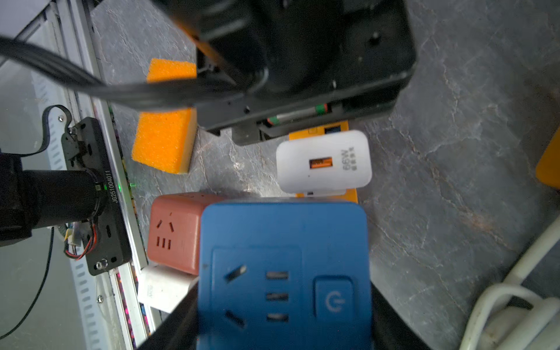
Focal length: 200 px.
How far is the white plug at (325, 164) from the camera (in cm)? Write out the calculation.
Physical span ≈ 5.0 cm
Edges: (277, 172), (370, 158)
Apparent span = √((370 − 277)² + (172 − 158)²) = 94 px
Depth = focal length × physical span ÷ apparent span = 200 × 5.0 ÷ 94 = 10.6 cm
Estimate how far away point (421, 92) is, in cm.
16.0
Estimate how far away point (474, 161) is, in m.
0.15
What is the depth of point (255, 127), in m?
0.11
